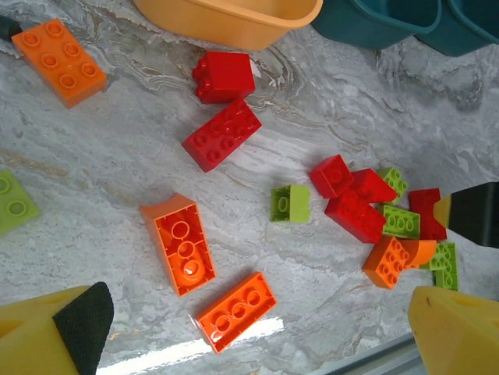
Q1. Suppose a toss meant for the orange lego near (49, 47) hit the lime green lego near (290, 199) instead. Did it go wide to the right or left of the target, as seen by the camera?
(A) left (B) right
A1. (B)

Q2. If a tracker's offset is estimated x minus true x (rightward positive), and it put the estimate on the lime green lego near (290, 199) when the truth was the green brick near (391, 175), is the offset positive or negative?
(A) positive (B) negative
A2. (B)

Q3. If my eyes are on the orange lego near (49, 47) and I'm where the camera is, should I glance right or left to spot the green brick near (391, 175)?
(A) right (B) left
A3. (A)

